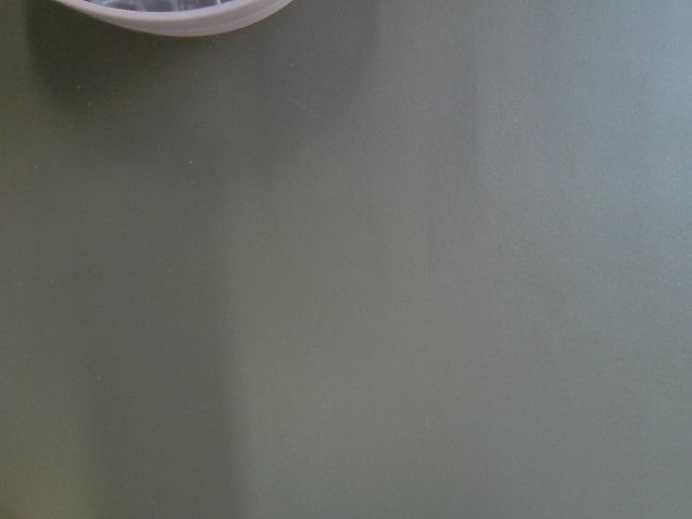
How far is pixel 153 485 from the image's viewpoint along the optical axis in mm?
315

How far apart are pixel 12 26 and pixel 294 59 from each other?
0.164 m

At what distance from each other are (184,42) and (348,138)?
111 millimetres

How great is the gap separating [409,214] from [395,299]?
0.054m

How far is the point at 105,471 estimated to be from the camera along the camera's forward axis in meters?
0.312

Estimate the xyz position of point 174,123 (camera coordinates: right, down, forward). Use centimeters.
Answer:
(-10.2, -8.1, 29.9)

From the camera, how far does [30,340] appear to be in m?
0.303

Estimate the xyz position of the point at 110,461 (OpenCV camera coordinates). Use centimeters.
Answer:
(-14.6, 12.6, 31.2)

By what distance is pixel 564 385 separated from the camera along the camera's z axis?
32.5 cm

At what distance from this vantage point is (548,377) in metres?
0.324

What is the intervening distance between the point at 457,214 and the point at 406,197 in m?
0.034

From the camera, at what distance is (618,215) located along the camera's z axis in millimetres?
319

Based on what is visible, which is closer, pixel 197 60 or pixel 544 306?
pixel 197 60

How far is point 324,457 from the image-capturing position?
0.320 meters

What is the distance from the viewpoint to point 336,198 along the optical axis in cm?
30.8

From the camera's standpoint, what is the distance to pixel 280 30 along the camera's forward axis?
0.978 feet

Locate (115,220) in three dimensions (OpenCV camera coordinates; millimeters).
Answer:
(-138, -23, 301)

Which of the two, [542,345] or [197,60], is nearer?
[197,60]

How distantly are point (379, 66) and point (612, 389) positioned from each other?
254 mm

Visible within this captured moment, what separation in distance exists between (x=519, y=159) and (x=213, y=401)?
0.797 ft
